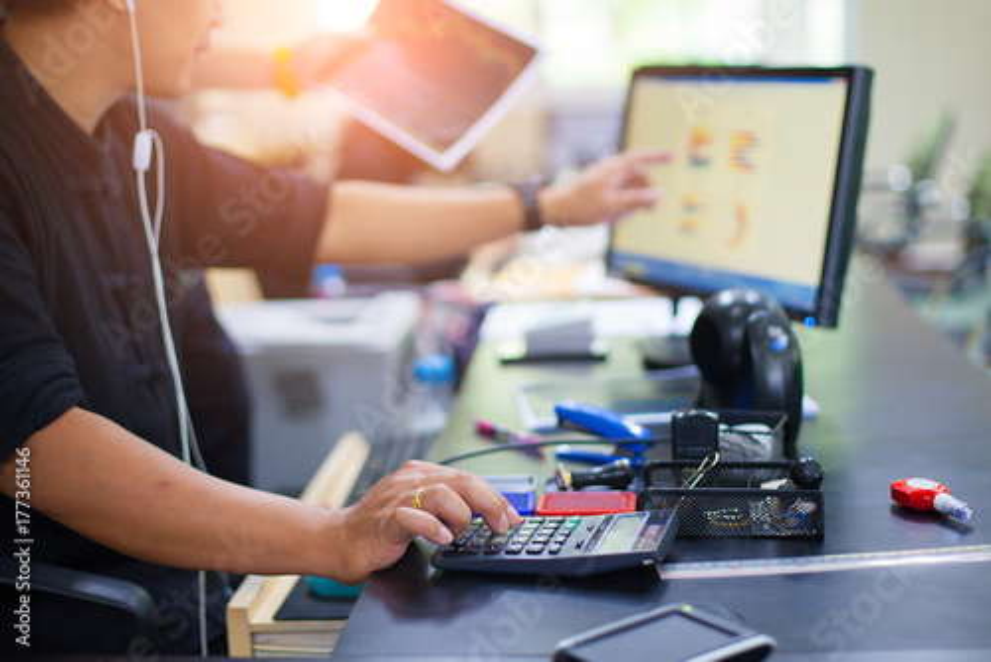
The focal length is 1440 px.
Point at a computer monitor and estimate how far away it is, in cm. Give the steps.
Location: (748, 183)
Opposite edges: (700, 294), (797, 68)
Apparent span = √((797 - 700)² + (294 - 68)²) = 246 px
Real span ≈ 27.9 cm
Distance from the camera = focal length · real span / apparent span = 1440 · 27.9 / 246 = 163.3 cm
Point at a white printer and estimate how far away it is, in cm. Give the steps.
Location: (322, 375)
Opposite edges: (252, 482), (403, 292)
Apparent span = √((403 - 252)² + (482 - 292)²) = 243 px
Real span ≈ 40.0 cm
Distance from the camera = focal length · real span / apparent span = 1440 · 40.0 / 243 = 237.0 cm
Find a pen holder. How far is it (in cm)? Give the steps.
Location: (732, 500)
Opposite edges: (645, 488), (821, 512)
Apparent span = √((821 - 645)² + (512 - 488)²) = 178 px
Real span ≈ 14.6 cm
Distance from the camera = focal length · real span / apparent span = 1440 · 14.6 / 178 = 118.1 cm
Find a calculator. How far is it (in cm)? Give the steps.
Location: (563, 546)
Opposite edges: (431, 559), (676, 532)
Apparent span = √((676 - 431)² + (559 - 532)²) = 246 px
Real span ≈ 19.7 cm
Distance from the camera = focal length · real span / apparent span = 1440 · 19.7 / 246 = 115.3 cm
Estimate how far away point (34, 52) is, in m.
1.422
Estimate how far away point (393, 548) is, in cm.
116.3
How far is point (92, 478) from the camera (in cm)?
120.6
